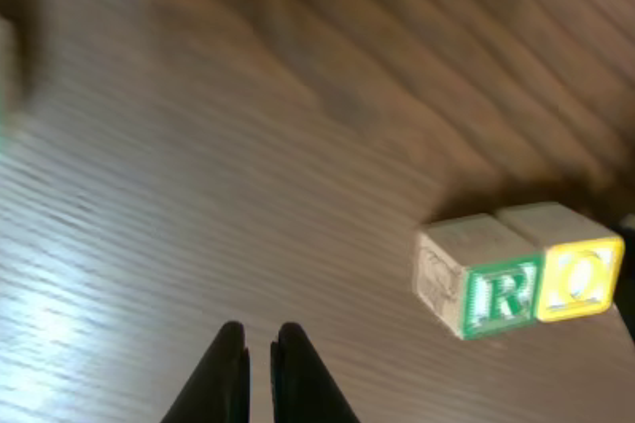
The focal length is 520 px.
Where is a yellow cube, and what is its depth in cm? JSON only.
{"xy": [580, 245], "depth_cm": 17.0}
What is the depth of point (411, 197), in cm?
18.6
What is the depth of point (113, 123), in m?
0.153
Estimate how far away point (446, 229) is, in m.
0.187
